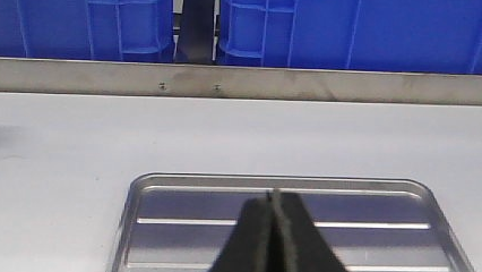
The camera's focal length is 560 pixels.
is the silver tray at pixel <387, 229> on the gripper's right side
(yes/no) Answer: Yes
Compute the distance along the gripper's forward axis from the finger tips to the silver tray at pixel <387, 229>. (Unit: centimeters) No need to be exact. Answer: Approximately 25 centimeters
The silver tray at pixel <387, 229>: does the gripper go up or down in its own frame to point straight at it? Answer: Down
